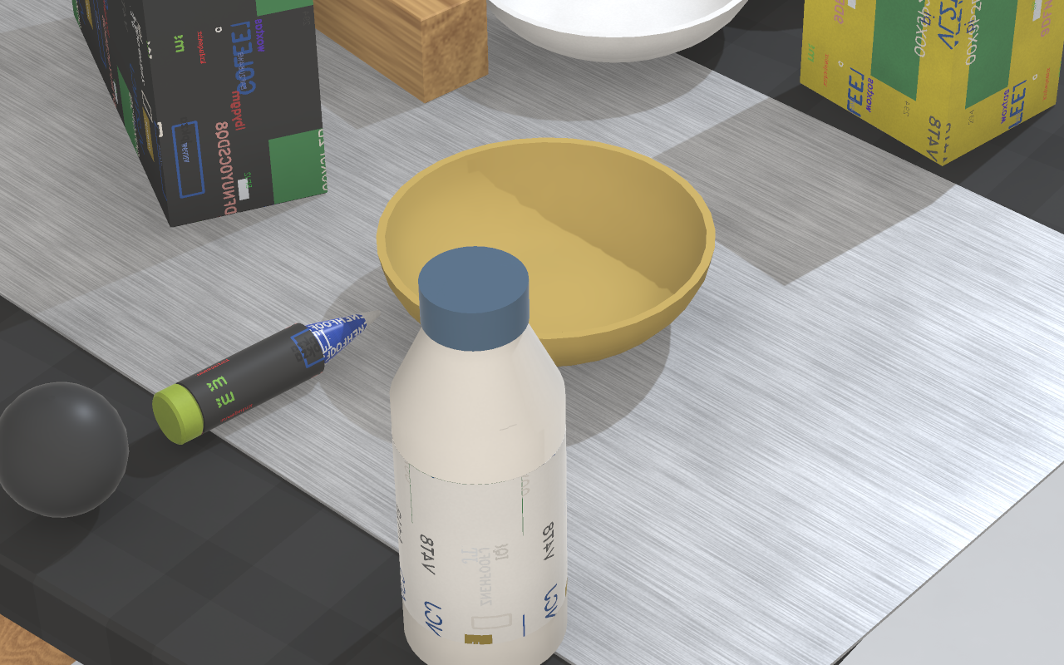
Operator: How far is the bottle at pixel (480, 470) from me, looking through this camera?
A) 29 inches
B) 12 inches
C) 18 inches
Robot: A
Operator: The ball at pixel (61, 450) and the bowl at pixel (567, 234): which is further from the camera?
A) the bowl
B) the ball
Robot: A
Operator: depth of the marker at pixel (253, 376)
A) 23 inches
B) 34 inches
Robot: B
Operator: Does point (337, 271) lie beyond 50 inches of the camera?
A) No
B) Yes
Robot: A
Operator: Say the depth of point (140, 433).
A) 34 inches
B) 57 inches
Robot: A
Operator: Distance of the bottle at pixel (480, 470) relative to the bowl at pixel (567, 234)?
A) 4 inches
B) 9 inches
C) 18 inches
D) 37 inches
Robot: B
Operator: Guess how far point (1019, 340) is from the lens.
A) 17 inches
B) 36 inches
Robot: B
Operator: Need depth of point (740, 91) from the camera.
A) 40 inches
B) 73 inches
Robot: A
